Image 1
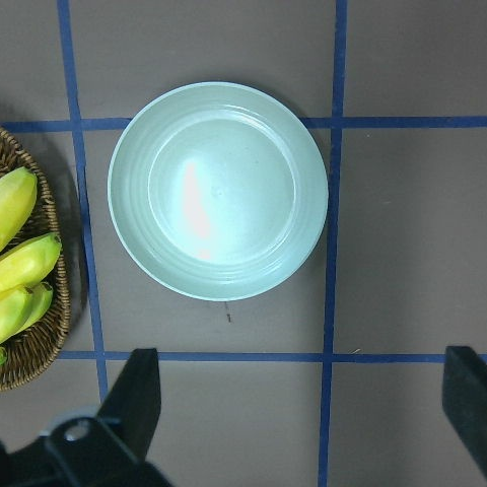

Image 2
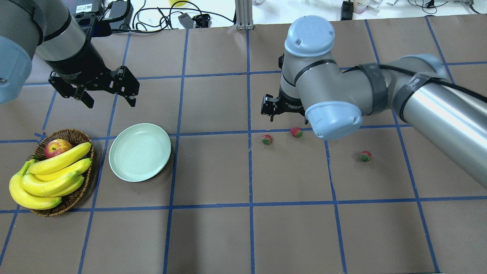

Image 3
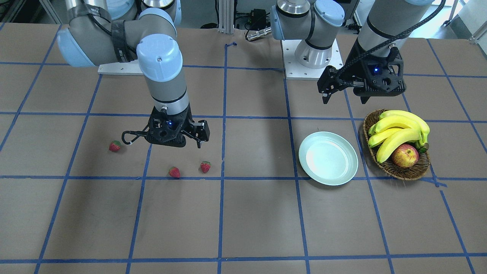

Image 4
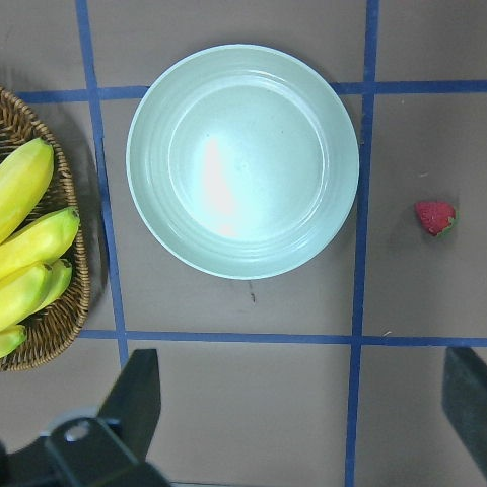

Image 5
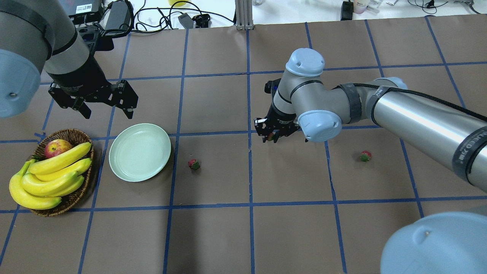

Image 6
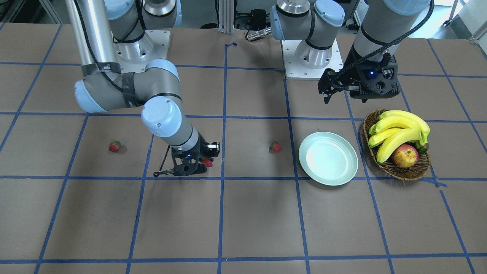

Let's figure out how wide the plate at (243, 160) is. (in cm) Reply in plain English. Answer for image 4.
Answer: Width-wise, the plate at (243, 160) comes in at 19.7 centimeters.
